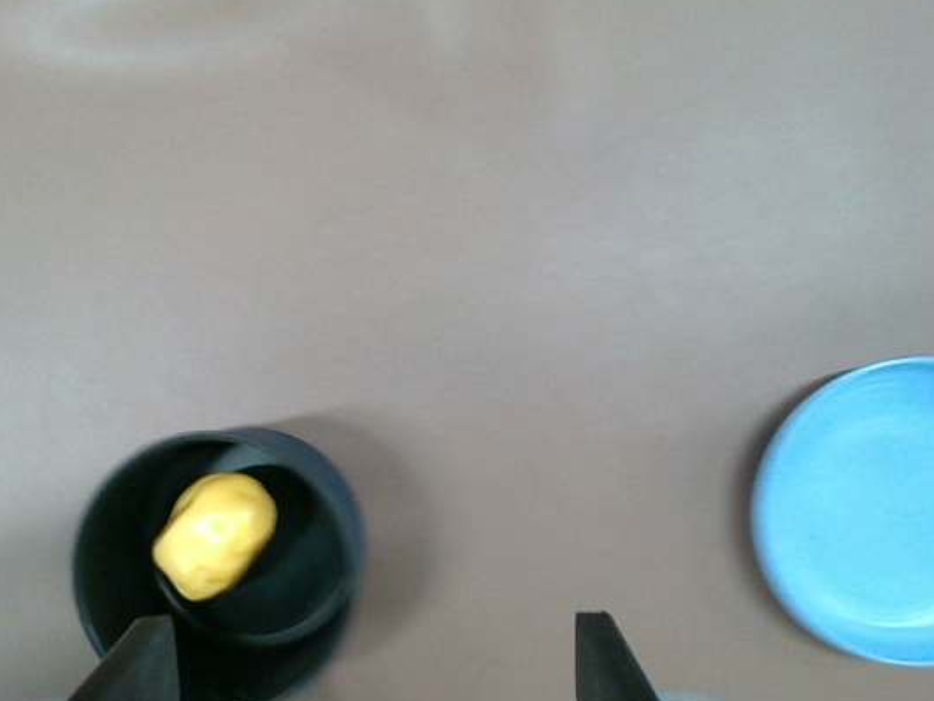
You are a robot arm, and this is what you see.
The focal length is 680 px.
For the fingertips to be even with the pot at pixel (294, 647), the arm must advance 27.3 cm.
From the hand's current position, the pot at pixel (294, 647) is to the left.
In the wrist camera frame, the gripper points at the pot at pixel (294, 647) by going down.
